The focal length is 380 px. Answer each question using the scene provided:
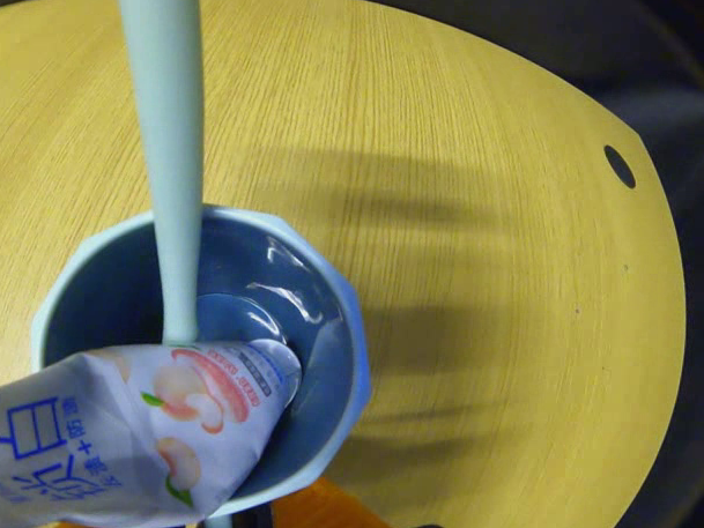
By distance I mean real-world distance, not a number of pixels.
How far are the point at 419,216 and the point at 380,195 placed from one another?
1.01 inches

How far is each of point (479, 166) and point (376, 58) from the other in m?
0.127

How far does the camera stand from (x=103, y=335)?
0.084 m

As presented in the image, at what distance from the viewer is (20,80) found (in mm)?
179

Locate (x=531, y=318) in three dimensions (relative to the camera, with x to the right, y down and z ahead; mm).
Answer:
(116, 34, 212)

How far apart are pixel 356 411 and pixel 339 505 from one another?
1.84 inches

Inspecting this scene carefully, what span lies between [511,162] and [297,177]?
0.167 m

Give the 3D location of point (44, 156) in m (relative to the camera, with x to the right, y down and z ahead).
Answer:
(-0.183, -0.086, 0.165)

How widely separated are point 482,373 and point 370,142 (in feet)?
0.540

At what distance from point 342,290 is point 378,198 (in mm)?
136

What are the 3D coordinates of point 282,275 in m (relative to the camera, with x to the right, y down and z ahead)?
(-0.019, 0.004, 0.101)

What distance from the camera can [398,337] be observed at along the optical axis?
0.186m

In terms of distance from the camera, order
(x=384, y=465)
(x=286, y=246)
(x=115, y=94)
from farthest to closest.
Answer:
(x=115, y=94)
(x=384, y=465)
(x=286, y=246)

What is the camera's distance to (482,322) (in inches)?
7.95

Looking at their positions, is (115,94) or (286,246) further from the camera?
(115,94)

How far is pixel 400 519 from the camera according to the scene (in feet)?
0.509

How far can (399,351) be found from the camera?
18.3 cm

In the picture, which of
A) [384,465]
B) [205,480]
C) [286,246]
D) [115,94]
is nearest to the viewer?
[205,480]

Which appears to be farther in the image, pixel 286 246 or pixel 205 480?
pixel 286 246

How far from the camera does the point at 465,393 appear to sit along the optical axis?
186mm

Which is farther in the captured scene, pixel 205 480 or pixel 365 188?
pixel 365 188

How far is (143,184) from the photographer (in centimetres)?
17.7

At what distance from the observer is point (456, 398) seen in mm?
184
